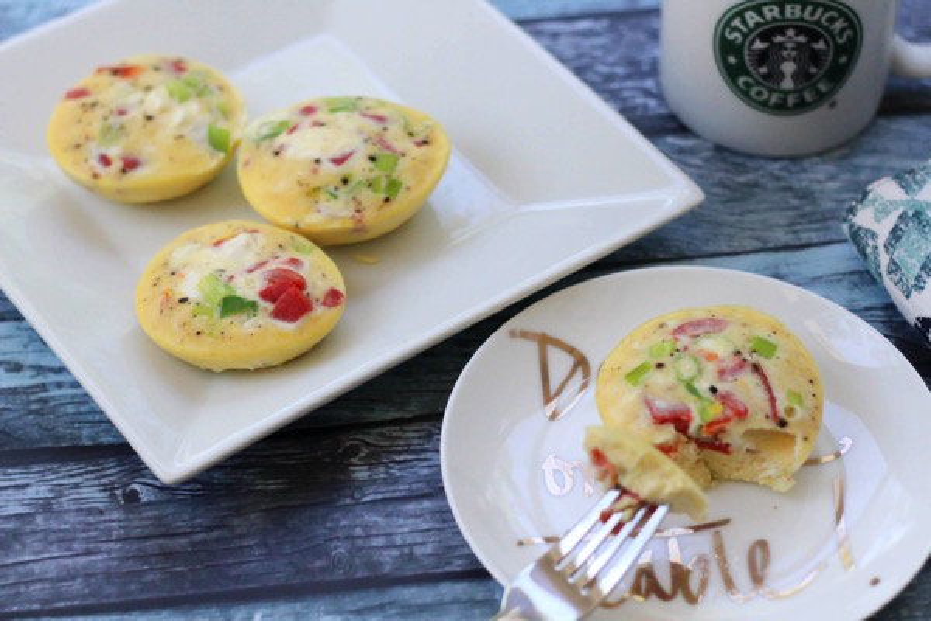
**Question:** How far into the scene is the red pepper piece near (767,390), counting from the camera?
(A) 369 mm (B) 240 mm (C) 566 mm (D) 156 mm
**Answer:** C

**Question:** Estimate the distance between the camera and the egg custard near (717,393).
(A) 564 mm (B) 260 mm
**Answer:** A

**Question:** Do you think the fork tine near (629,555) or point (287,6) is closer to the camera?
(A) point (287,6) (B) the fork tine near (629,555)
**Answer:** B

